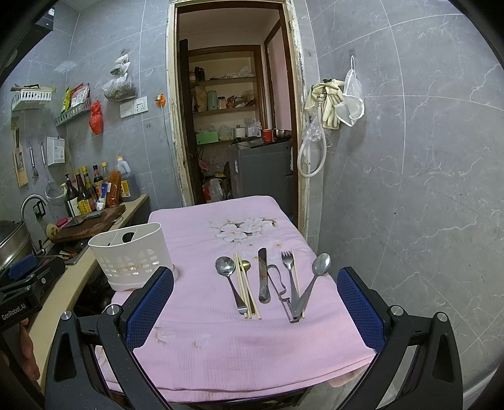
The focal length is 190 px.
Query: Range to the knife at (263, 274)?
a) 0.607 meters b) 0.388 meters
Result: b)
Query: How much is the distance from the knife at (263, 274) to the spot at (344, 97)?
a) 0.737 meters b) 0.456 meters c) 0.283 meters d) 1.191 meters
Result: a)
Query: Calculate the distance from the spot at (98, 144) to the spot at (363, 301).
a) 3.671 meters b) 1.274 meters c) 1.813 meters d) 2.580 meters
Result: b)
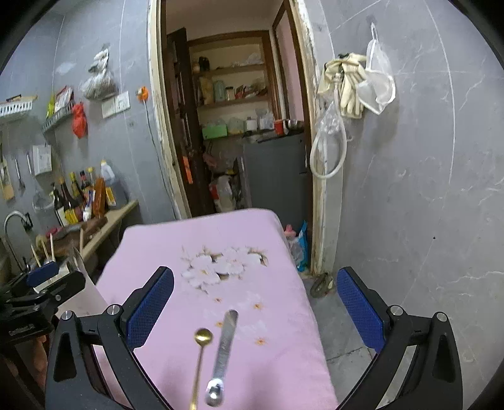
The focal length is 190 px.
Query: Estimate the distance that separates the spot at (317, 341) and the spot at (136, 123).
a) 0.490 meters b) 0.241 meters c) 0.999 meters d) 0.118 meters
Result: c)
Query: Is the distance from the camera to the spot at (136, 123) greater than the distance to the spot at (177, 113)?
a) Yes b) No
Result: b)
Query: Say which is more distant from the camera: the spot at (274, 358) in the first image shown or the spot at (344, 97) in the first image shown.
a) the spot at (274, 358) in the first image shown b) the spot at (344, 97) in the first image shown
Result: b)
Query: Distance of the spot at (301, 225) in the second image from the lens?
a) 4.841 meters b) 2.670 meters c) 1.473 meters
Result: c)
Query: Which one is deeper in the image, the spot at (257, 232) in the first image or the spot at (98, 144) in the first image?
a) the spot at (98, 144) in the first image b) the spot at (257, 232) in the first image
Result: a)
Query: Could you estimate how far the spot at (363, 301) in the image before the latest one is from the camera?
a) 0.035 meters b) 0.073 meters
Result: b)
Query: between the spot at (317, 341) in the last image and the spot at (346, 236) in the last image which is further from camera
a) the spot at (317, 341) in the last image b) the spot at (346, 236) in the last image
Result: b)
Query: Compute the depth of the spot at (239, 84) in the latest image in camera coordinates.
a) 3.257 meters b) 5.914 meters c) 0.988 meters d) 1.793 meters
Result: d)
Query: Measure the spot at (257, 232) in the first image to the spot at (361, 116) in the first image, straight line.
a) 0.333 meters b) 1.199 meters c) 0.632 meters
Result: c)
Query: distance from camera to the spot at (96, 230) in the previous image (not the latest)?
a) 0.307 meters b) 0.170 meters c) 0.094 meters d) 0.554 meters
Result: d)
